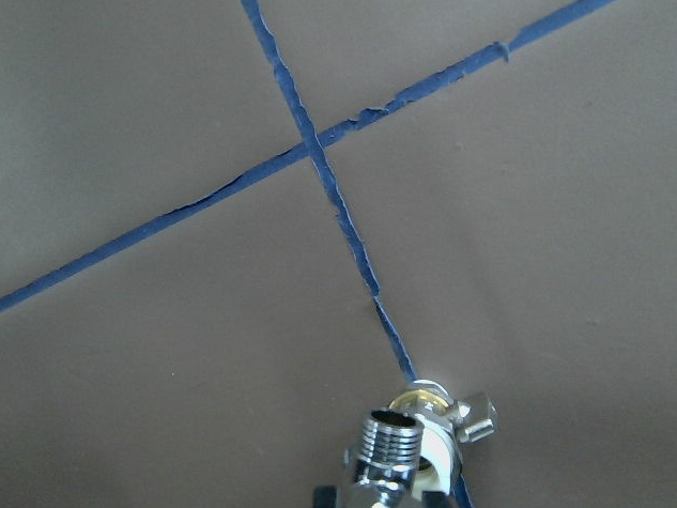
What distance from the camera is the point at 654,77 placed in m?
0.269

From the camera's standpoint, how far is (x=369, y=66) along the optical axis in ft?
1.007

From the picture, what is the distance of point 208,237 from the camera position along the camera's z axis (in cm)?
33.6

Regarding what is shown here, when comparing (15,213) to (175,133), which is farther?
(15,213)

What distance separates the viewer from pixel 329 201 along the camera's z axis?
31.5 cm

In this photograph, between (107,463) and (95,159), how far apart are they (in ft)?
0.726

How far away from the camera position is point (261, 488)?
0.331 m

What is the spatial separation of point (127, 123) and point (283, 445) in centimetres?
24.8

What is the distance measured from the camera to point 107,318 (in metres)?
0.357

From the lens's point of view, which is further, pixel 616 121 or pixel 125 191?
pixel 125 191

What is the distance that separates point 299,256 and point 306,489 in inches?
5.99

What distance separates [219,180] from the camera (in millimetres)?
333

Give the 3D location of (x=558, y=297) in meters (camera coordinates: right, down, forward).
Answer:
(0.126, 0.025, 0.283)

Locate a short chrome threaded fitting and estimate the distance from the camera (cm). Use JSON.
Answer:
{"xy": [389, 447], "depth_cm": 16.6}

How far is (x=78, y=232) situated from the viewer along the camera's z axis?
1.188 ft

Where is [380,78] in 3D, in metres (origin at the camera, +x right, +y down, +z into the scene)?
(0.026, -0.108, 0.305)

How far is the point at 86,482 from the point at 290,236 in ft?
0.792

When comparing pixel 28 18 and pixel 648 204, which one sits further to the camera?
pixel 28 18
